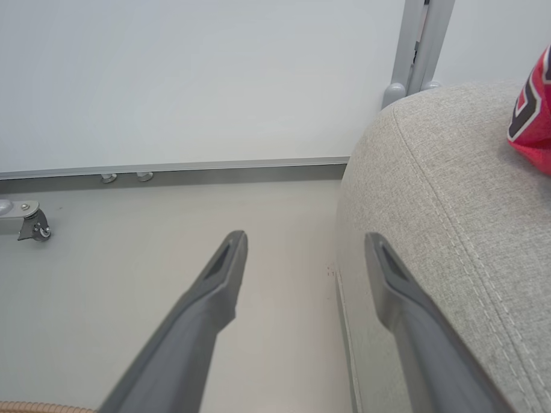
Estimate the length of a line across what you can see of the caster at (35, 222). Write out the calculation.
Physical span ~ 6.4 cm
Opposite edges: (34, 239), (36, 210)
Span in pixels = sqrt((36 - 34)**2 + (239 - 210)**2) = 29 px
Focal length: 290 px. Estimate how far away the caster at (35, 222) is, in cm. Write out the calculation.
Distance = focal length * physical span / span in pixels = 290 * 6.4 / 29 = 64.0 cm
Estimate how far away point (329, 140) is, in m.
0.64
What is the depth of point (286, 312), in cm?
51.7
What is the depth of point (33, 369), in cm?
46.1
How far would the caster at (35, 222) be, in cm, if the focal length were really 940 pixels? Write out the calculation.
Distance = focal length * physical span / span in pixels = 940 * 6.4 / 29 = 207.4 cm
